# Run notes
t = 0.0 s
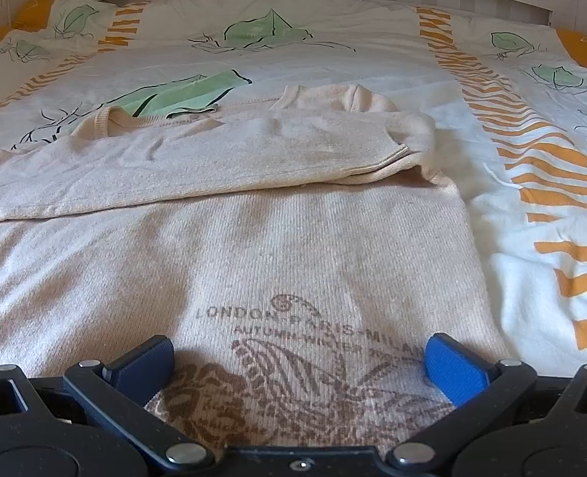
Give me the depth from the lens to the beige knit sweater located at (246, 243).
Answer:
Looking through the camera, the beige knit sweater located at (246, 243) is about 0.173 metres away.
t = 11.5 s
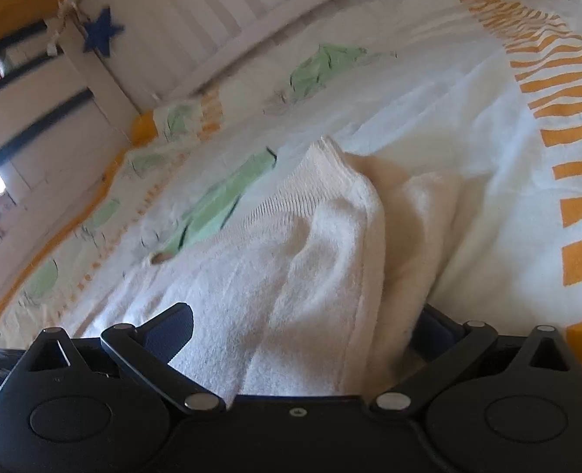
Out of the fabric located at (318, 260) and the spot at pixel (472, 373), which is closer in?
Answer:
The nearer to the camera, of the fabric located at (318, 260) and the spot at pixel (472, 373), is the spot at pixel (472, 373).
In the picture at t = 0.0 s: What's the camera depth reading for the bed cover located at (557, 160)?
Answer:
The bed cover located at (557, 160) lies at roughly 0.255 metres from the camera.
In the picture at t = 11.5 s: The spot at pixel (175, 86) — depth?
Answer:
The distance between the lens and the spot at pixel (175, 86) is 1.147 metres.
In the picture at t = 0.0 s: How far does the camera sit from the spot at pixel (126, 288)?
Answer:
The distance between the lens and the spot at pixel (126, 288) is 0.148 metres.
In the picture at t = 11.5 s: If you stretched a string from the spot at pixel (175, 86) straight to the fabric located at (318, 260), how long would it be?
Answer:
Going straight from the spot at pixel (175, 86) to the fabric located at (318, 260) covers 1.260 metres.
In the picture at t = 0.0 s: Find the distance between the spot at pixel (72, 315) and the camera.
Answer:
By my estimate, the spot at pixel (72, 315) is 0.134 metres from the camera.
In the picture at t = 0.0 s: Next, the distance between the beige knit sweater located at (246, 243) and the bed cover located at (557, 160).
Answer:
The estimated distance from the bed cover located at (557, 160) to the beige knit sweater located at (246, 243) is 0.256 metres.
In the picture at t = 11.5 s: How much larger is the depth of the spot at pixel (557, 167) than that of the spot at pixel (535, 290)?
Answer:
The front-to-back separation from the spot at pixel (535, 290) back to the spot at pixel (557, 167) is 0.026 metres.
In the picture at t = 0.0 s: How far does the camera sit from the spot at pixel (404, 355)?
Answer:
The camera sees the spot at pixel (404, 355) at a depth of 0.120 metres.
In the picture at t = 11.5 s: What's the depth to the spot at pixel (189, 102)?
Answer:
The z-distance from the camera to the spot at pixel (189, 102) is 1.042 metres.
